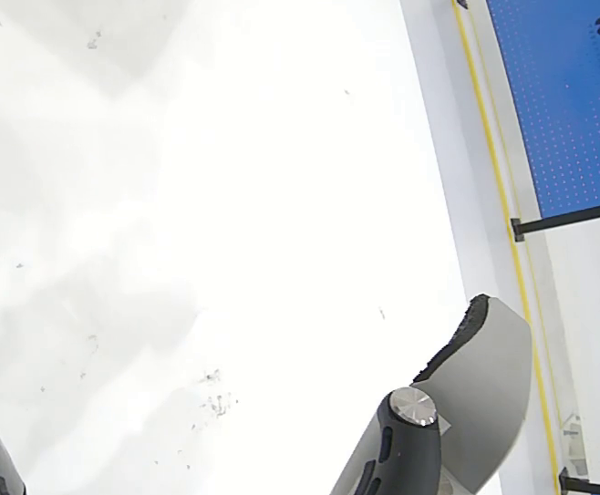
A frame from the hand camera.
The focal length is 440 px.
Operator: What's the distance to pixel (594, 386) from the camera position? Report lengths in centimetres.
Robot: Roughly 262.4 cm
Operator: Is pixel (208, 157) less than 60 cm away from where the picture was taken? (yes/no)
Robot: Yes
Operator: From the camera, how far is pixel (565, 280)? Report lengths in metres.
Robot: Roughly 2.711 m
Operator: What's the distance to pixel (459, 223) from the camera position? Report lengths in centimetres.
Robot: Roughly 222.4 cm
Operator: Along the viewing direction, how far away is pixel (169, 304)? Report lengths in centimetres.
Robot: Roughly 20.7 cm
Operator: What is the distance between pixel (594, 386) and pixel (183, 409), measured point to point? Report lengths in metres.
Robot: Roughly 2.992 m
